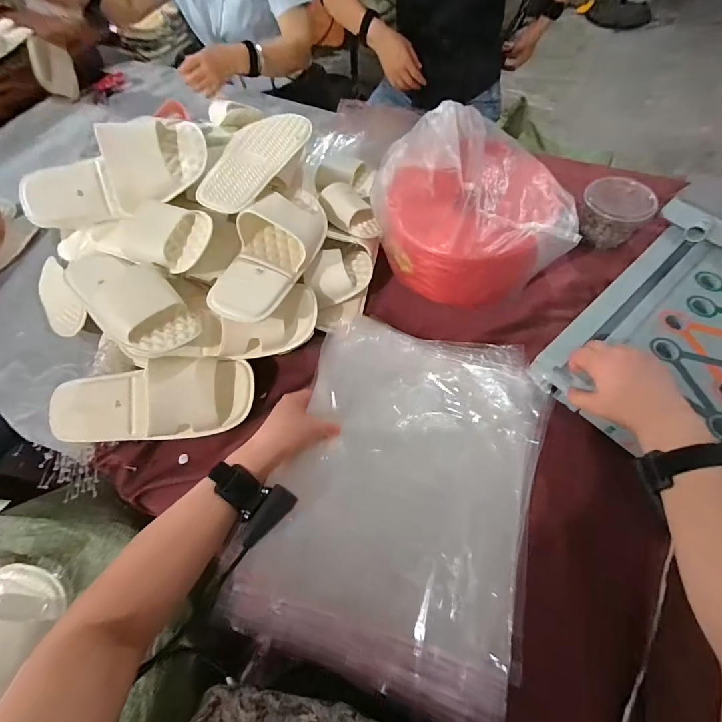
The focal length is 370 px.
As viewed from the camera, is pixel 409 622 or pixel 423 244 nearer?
pixel 409 622

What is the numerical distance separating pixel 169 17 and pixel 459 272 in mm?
2065

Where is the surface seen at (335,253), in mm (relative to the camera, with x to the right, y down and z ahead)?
(-43, -184, 639)

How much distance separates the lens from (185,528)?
1.195ft

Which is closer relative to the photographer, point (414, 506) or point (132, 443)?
point (414, 506)

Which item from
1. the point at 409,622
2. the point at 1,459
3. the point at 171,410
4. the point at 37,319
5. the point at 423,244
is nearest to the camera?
the point at 409,622

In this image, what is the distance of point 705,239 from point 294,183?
26.52 inches

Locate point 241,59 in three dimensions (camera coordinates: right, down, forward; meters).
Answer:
(-0.313, -0.788, 0.972)

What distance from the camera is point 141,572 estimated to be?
1.097ft

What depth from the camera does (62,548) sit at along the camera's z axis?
48.0cm

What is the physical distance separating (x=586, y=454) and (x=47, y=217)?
2.802ft

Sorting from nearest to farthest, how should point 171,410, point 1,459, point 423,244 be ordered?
point 171,410 < point 423,244 < point 1,459

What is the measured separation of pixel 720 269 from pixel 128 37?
8.054 ft

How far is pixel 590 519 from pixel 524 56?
1354mm

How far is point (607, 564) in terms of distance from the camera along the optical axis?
444 mm

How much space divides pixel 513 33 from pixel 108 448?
1496mm

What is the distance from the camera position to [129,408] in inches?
21.37

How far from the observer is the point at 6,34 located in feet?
3.582

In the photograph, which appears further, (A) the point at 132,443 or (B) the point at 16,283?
(B) the point at 16,283

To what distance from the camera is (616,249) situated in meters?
0.698

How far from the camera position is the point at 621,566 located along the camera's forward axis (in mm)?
437

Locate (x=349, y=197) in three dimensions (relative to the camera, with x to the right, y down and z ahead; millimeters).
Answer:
(-21, -304, 693)

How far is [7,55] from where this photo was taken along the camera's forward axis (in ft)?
3.648
